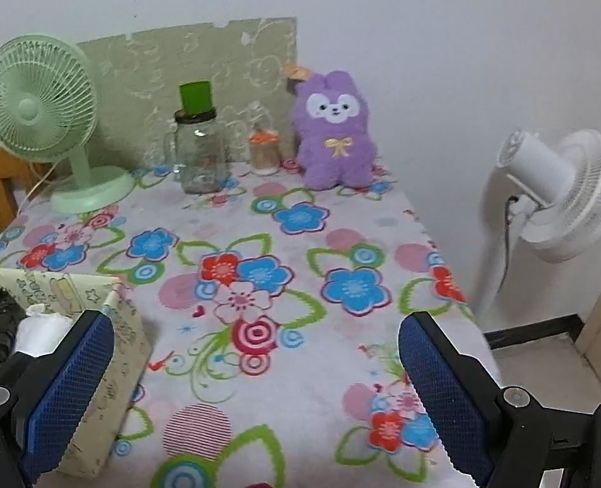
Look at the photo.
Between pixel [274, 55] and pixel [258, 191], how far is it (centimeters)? 26.6 cm
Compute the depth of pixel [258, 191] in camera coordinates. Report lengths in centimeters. 65.6 cm
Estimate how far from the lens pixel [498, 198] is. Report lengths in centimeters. 87.6 cm
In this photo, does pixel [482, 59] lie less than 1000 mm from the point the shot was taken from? yes
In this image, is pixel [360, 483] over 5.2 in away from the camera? yes
